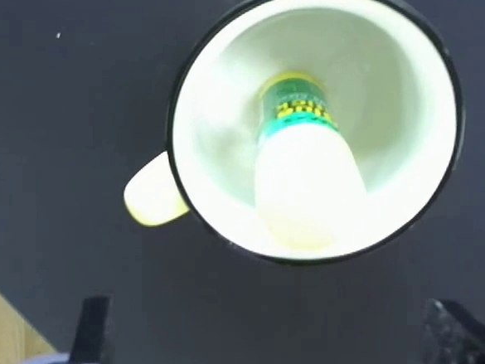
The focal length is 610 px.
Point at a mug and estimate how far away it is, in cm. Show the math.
Location: (330, 29)
Edge pixels: (182, 69), (439, 191)
Size in the image = √((439 - 182)² + (191 - 69)²) = 284 px
True size ≈ 9.4 cm
Distance = focal length × true size / size in the image = 610 × 9.4 / 284 = 20.2 cm
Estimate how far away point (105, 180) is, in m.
0.308
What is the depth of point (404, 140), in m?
0.195
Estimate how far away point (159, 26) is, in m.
0.271
